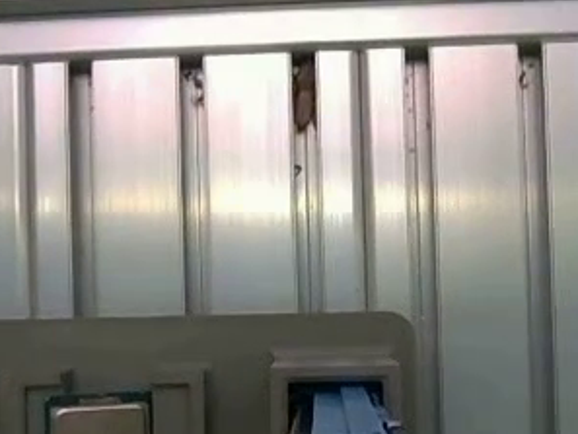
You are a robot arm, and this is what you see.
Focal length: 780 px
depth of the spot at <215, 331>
approx. 26.2 centimetres

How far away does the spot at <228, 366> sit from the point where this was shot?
approx. 26.0 centimetres

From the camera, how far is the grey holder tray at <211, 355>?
approx. 26.1 centimetres

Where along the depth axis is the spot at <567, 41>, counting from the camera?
approx. 27.8 centimetres

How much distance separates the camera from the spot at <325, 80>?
approx. 27.9 centimetres

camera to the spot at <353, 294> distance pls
approx. 27.0 centimetres

